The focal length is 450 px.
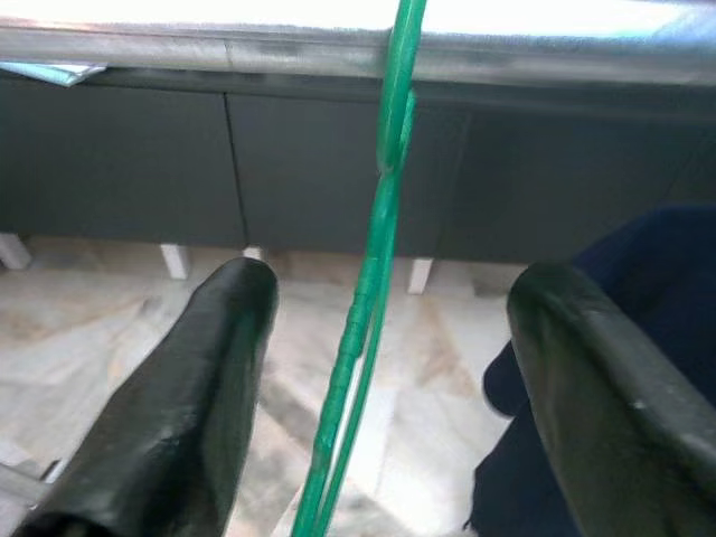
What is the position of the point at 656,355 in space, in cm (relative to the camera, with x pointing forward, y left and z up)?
(6.5, -4.3, -1.2)

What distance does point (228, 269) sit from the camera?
93 millimetres

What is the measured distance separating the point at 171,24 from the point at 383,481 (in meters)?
0.824

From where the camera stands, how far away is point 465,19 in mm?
88

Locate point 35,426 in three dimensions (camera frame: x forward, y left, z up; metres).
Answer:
(0.826, 0.609, -0.288)

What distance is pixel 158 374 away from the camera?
6.1 cm

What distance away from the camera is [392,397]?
90.8 centimetres

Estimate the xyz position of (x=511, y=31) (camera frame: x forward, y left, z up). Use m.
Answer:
(0.090, -0.030, 0.048)

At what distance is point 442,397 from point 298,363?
30.6 centimetres

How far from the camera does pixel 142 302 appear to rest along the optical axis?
102.7 centimetres

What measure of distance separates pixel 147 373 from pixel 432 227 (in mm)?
784

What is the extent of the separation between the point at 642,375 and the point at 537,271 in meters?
0.034

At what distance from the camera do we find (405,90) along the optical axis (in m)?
0.095

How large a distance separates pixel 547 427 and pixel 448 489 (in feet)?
2.632

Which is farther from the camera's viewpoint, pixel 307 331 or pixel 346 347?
pixel 307 331

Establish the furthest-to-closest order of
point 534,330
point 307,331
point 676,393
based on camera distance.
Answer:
point 307,331 → point 534,330 → point 676,393

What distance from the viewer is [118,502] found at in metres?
0.054

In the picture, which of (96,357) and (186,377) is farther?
(96,357)

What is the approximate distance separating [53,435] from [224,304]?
38.02 inches

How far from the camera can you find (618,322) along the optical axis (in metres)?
0.071

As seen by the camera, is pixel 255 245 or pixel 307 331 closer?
pixel 255 245

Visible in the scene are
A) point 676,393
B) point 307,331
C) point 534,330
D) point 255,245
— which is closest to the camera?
point 676,393

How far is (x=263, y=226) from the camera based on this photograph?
83.5 centimetres
